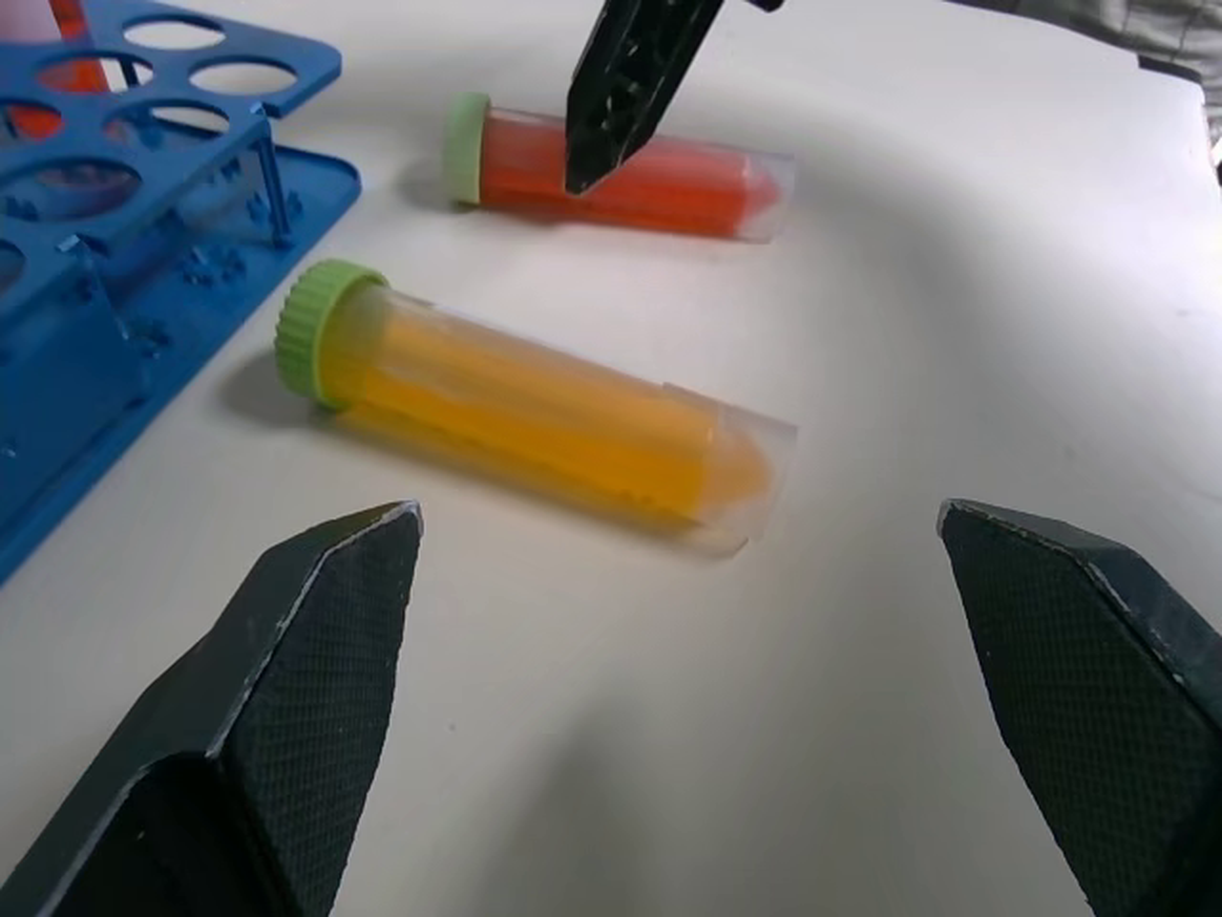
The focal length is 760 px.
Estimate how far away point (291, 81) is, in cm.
22.9
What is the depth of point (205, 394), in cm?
18.5
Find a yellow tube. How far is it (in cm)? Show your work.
Location: (669, 457)
Edge pixels: (281, 318), (772, 498)
Size in the image = √((772 − 281)² + (498 − 318)²) = 523 px
Physical size ≈ 12.1 cm
Distance = focal length × physical size ÷ size in the image = 760 × 12.1 ÷ 523 = 17.6 cm
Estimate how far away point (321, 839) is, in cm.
6.7
